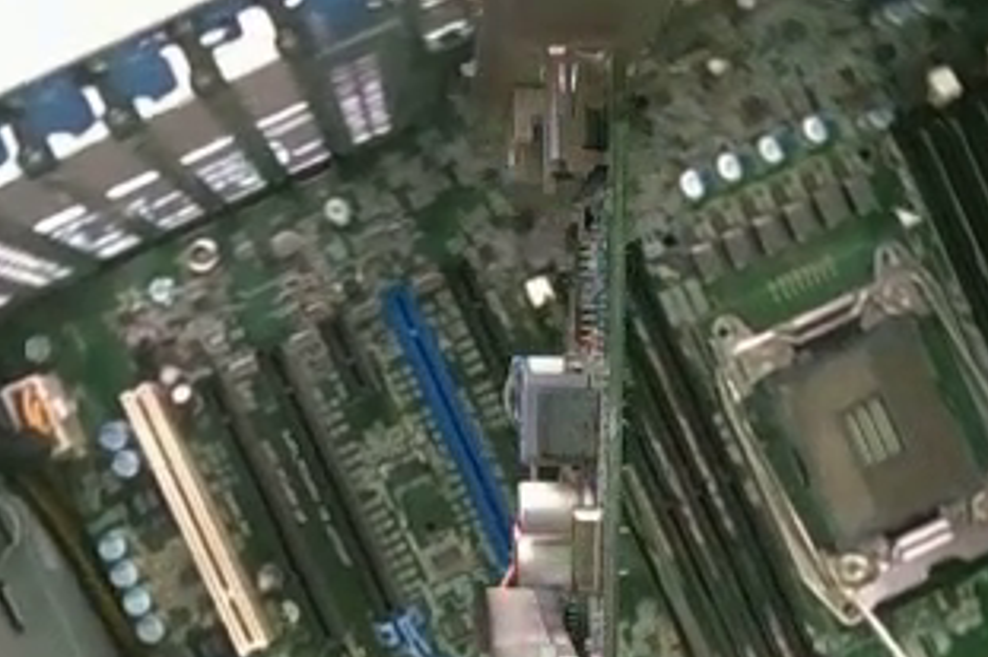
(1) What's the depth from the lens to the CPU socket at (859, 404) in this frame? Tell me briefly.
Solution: 38.4 centimetres.
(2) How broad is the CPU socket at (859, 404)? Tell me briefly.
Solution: Somewhere near 7.8 centimetres.
